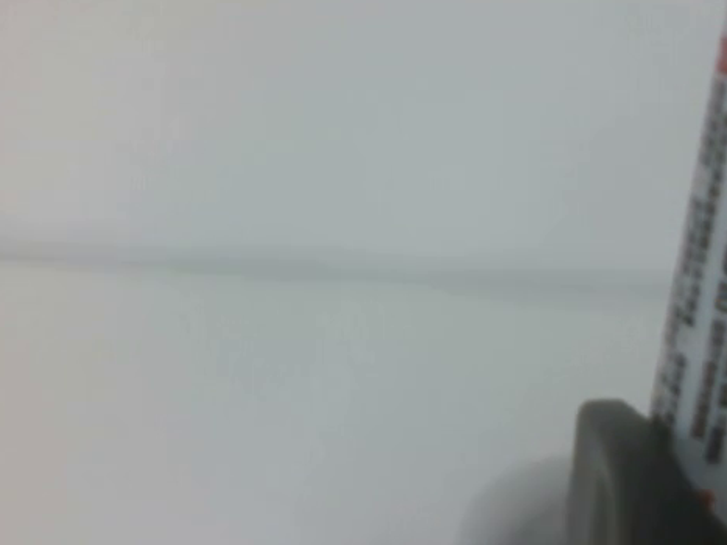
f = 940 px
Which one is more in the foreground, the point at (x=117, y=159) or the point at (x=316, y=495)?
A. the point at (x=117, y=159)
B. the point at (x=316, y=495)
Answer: B
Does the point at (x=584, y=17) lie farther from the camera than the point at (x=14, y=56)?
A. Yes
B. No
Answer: B
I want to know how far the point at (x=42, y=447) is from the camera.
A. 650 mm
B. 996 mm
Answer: A
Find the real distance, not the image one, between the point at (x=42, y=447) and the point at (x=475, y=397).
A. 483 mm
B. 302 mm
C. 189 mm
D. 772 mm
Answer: B
